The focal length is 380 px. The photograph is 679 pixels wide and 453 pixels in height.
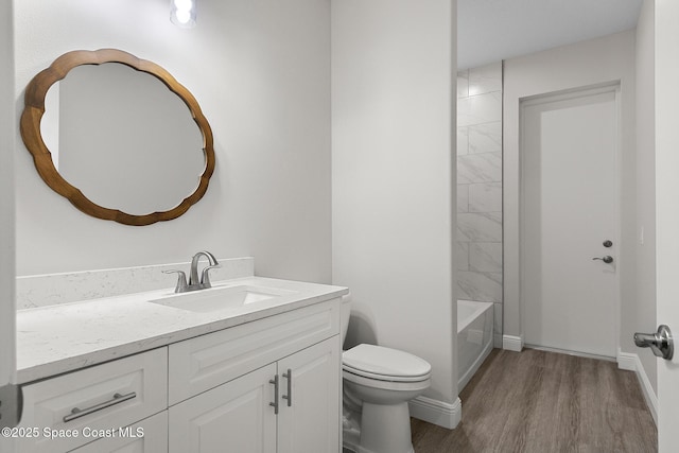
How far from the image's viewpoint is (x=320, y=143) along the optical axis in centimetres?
253

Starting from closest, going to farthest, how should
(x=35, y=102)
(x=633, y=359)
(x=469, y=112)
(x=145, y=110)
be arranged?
(x=35, y=102) → (x=145, y=110) → (x=633, y=359) → (x=469, y=112)

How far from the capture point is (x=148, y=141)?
1604 millimetres

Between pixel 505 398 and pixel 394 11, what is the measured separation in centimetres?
260

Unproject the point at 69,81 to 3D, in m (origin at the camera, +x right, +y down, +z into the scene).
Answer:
(-0.97, -0.52, 1.35)

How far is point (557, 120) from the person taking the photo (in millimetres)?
3391

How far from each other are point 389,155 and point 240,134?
36.4 inches

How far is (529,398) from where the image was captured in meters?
2.50

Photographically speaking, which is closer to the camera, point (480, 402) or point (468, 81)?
point (480, 402)

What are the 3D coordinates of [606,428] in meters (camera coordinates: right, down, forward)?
(1.52, 1.14, 2.13)

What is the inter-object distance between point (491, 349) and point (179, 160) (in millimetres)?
3126

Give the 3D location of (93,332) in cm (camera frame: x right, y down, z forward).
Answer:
(-63, 27, 96)

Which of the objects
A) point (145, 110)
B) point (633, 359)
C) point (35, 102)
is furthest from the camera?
point (633, 359)

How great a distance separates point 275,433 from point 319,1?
8.28ft

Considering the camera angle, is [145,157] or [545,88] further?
[545,88]

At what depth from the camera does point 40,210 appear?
1.28 meters

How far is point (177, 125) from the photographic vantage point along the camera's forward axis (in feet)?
5.56

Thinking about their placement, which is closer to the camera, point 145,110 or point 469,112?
point 145,110

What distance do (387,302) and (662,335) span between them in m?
1.71

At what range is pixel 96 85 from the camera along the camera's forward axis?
143cm

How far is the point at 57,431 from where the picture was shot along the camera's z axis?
77cm

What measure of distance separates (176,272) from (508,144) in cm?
310

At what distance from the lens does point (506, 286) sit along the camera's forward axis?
3.52m
